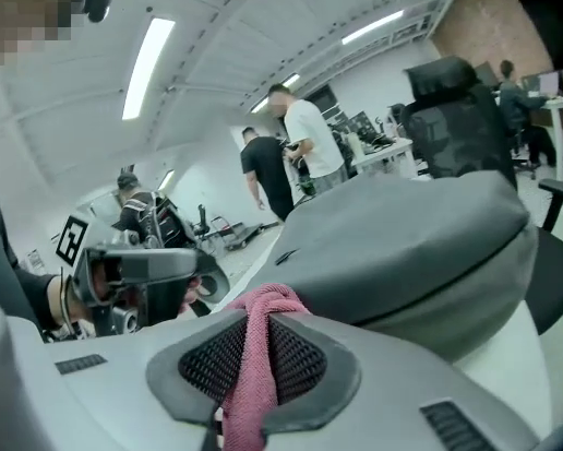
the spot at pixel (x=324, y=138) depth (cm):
130
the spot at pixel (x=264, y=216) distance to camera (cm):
386
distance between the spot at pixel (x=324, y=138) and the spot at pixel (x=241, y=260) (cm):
239
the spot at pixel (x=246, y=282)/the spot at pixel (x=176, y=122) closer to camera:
spot at pixel (x=246, y=282)
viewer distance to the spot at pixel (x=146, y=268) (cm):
11
